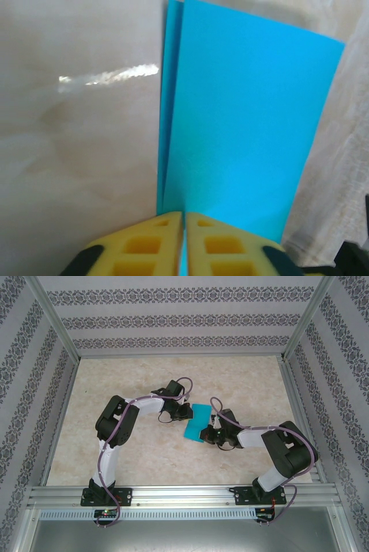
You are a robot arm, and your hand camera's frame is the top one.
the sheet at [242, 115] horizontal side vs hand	right
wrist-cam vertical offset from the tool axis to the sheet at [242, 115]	3.9cm up
